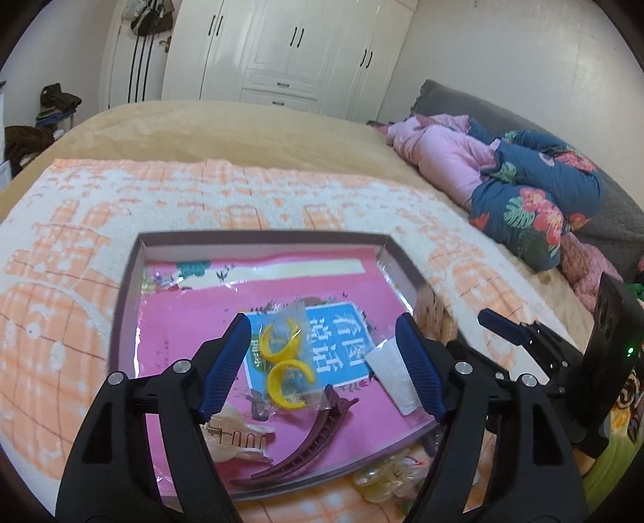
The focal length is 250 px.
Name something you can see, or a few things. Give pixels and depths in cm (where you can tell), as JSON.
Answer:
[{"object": "yellowish clear clip", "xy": [387, 479]}, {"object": "white packet", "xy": [391, 374], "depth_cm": 19.5}, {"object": "shallow pink-lined box", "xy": [133, 278], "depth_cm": 17.3}, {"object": "maroon hair clip", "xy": [302, 447], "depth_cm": 12.2}]

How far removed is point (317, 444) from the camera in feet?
0.40

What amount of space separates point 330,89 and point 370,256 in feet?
8.36

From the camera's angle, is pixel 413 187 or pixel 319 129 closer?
pixel 413 187

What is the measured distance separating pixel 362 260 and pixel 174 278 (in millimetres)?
226

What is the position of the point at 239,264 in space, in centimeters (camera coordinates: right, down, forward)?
(-8.7, 0.9, 25.3)

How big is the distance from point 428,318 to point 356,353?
0.238 feet

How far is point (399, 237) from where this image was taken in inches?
15.39

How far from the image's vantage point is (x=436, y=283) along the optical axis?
329 mm

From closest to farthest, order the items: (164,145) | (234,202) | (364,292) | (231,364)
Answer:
(231,364), (364,292), (234,202), (164,145)

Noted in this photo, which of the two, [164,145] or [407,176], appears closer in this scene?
[164,145]

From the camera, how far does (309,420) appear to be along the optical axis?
0.16 metres

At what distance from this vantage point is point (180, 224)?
274mm

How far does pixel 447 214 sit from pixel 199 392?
66.9 cm

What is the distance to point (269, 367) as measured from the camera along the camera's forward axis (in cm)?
17.5

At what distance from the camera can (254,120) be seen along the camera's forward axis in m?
0.84

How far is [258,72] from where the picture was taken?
182.4cm

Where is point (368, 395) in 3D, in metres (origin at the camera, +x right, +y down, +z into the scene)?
(0.040, 0.118, 0.185)
